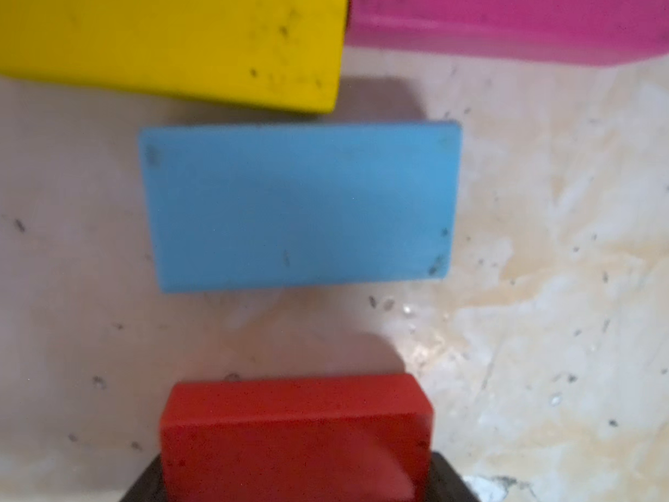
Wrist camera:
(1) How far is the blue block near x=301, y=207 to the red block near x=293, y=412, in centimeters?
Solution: 4.2
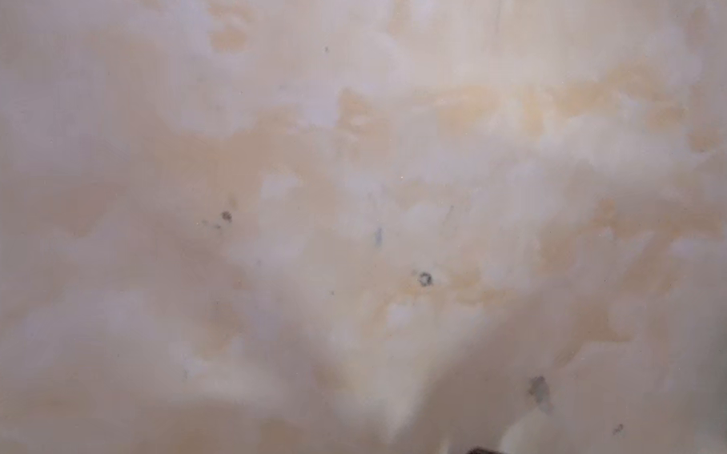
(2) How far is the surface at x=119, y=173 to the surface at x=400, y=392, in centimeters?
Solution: 7.2
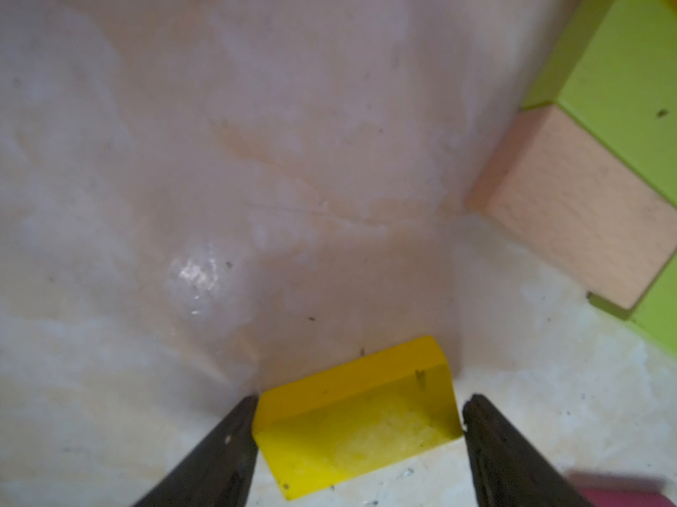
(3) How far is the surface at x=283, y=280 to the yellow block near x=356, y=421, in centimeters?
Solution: 4.5
